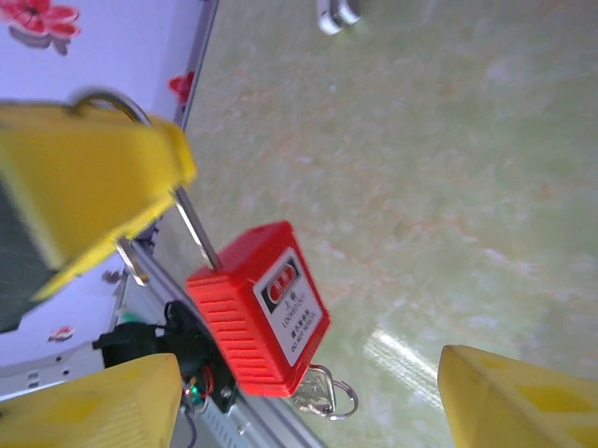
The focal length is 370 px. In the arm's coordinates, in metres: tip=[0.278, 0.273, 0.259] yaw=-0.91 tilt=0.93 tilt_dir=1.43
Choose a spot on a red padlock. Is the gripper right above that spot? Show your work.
Red padlock: at (260, 305)
Where the gripper would land: (532, 310)
Error right in the image ≈ -0.021 m
Error up in the image ≈ 0.016 m
Image right, in the arm's axes = (cos(yaw), sin(yaw)) = (cos(-0.91), sin(-0.91)) = (0.614, -0.790)
Image up, in the arm's axes = (-sin(yaw), cos(yaw)) = (0.790, 0.614)
Move = error right × image right + error up × image up = -0.021 × (0.614, -0.790) + 0.016 × (0.790, 0.614) = (0.000, 0.026) m
Target = tip + move = (0.278, 0.273) + (0.000, 0.026) = (0.278, 0.299) m
Distance to move = √(0.000² + 0.026²) = 0.026 m
Lined up (within 0.02 m)? 0.026 ≥ 0.02, so no
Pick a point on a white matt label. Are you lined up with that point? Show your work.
White matt label: at (285, 294)
Where the gripper would land: (532, 310)
Error right in the image ≈ -0.022 m
Error up in the image ≈ 0.019 m
Image right, in the arm's axes = (cos(yaw), sin(yaw)) = (cos(-0.91), sin(-0.91)) = (0.614, -0.790)
Image up, in the arm's axes = (-sin(yaw), cos(yaw)) = (0.790, 0.614)
Move = error right × image right + error up × image up = -0.022 × (0.614, -0.790) + 0.019 × (0.790, 0.614) = (0.002, 0.029) m
Target = tip + move = (0.278, 0.273) + (0.002, 0.029) = (0.280, 0.302) m
Distance to move = √(0.002² + 0.029²) = 0.029 m
Lined up (within 0.02 m)? 0.029 ≥ 0.02, so no
